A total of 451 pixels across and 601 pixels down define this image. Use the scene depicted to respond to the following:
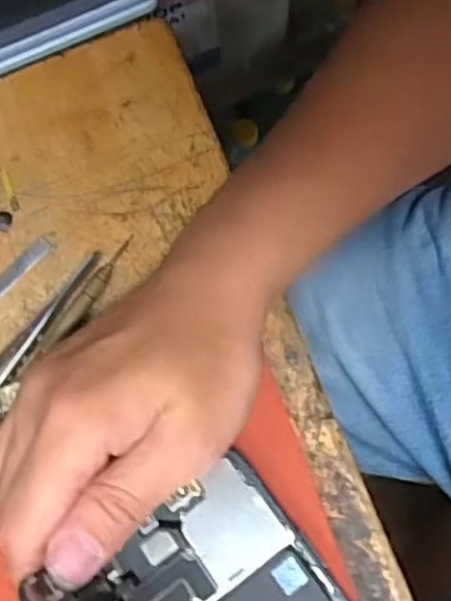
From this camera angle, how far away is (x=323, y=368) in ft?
1.771

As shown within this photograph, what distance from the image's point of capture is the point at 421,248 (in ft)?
1.684

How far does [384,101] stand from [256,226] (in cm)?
8.2

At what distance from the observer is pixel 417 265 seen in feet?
1.670

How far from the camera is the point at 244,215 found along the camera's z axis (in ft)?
0.948

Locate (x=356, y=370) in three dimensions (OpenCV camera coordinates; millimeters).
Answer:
(93, 50, 519)

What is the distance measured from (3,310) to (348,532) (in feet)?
0.606

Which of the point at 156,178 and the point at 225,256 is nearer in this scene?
the point at 225,256

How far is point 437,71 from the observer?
0.311m

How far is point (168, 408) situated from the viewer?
249mm

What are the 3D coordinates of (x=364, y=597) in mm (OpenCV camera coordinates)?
(54, 117, 292)

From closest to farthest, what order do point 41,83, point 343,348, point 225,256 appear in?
point 225,256 < point 41,83 < point 343,348

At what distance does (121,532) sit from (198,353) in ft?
0.220

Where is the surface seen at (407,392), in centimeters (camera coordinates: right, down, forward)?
(12.5, 6.3, 50.6)

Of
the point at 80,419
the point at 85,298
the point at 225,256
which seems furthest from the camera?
the point at 85,298

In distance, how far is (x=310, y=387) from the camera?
0.317 m

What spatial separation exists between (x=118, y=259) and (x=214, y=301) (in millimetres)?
85

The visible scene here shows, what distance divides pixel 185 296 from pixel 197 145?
0.111 m

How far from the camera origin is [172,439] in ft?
0.812

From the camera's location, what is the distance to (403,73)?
30.5cm

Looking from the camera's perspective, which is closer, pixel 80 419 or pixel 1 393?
pixel 80 419

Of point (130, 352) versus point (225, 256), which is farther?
point (225, 256)

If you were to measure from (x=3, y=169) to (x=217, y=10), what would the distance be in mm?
197
